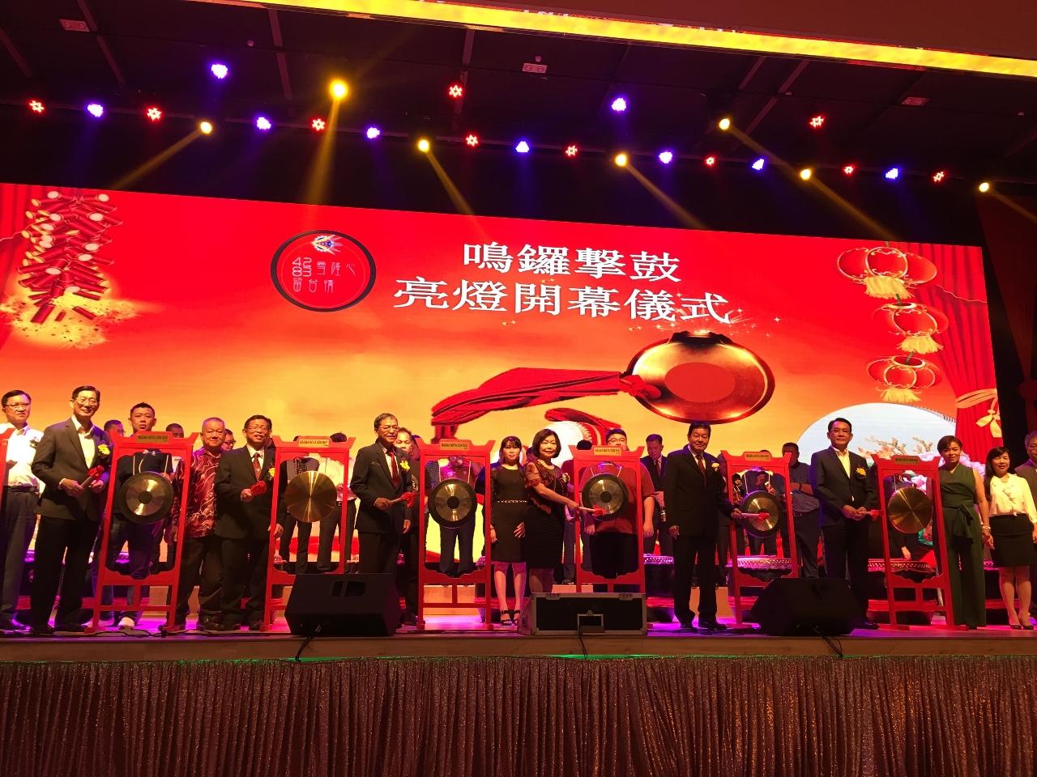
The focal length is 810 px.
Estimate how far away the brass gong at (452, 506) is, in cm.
480.9
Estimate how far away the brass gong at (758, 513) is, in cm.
495.3
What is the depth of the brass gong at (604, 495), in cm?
501.6
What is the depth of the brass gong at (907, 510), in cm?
499.2
